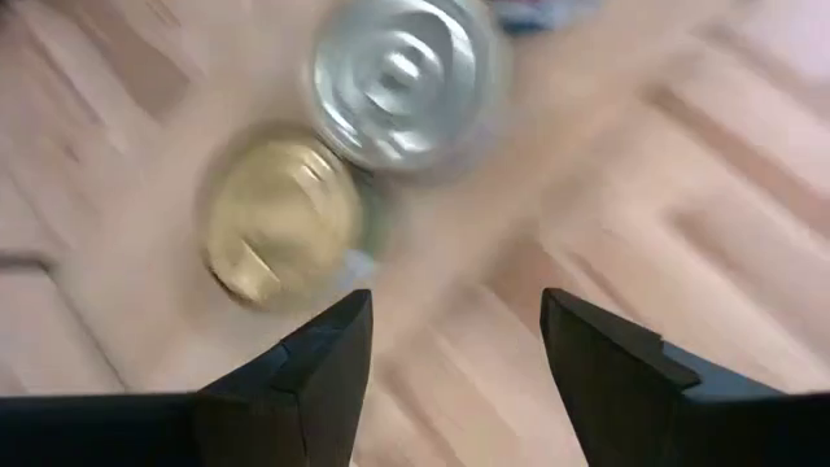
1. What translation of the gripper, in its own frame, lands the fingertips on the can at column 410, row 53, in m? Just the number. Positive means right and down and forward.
-0.015, -0.065, 0.093
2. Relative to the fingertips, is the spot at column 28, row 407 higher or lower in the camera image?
Lower.
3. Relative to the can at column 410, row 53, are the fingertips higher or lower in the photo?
Lower.
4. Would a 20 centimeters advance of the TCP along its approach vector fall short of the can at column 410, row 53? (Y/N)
N.
